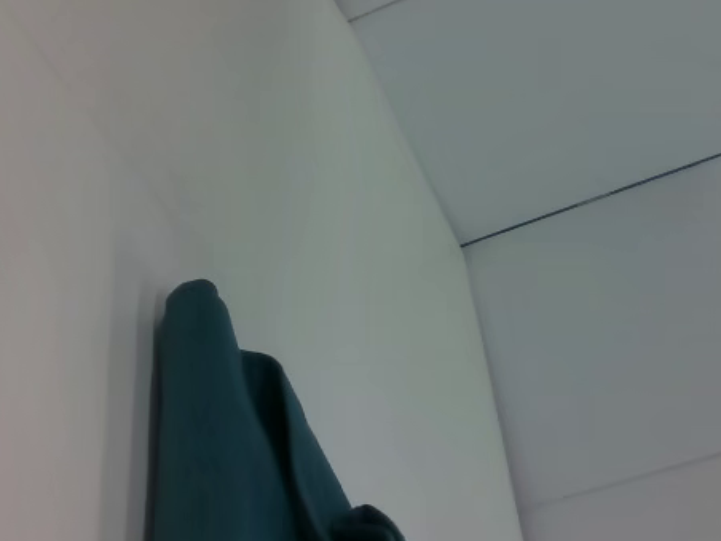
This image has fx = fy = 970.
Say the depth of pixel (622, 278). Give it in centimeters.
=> ~113.7 cm.
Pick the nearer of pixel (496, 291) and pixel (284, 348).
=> Pixel (284, 348).
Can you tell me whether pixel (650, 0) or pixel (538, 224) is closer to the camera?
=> Pixel (650, 0).
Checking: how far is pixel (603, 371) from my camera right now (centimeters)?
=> ~107.1 cm.
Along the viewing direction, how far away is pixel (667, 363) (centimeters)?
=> ~104.2 cm.
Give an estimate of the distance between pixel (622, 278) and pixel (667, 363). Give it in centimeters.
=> ~13.3 cm.
